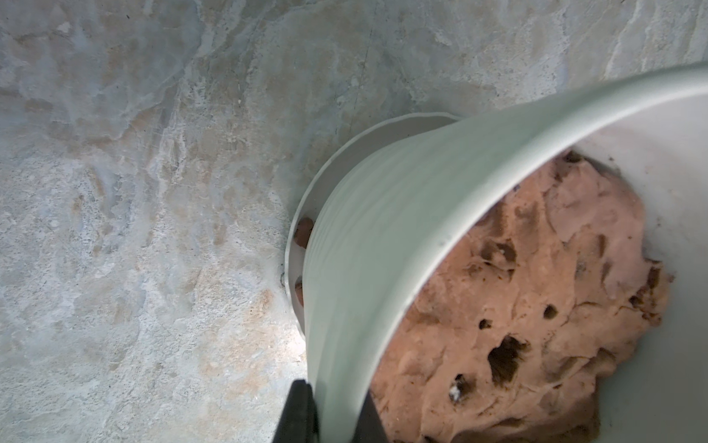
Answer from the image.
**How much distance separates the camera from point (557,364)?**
142 mm.

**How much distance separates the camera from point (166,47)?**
183 mm.

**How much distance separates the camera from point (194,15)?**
183 mm.

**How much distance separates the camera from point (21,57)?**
166 mm.

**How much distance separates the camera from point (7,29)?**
162 mm.

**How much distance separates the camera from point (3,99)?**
167 mm.

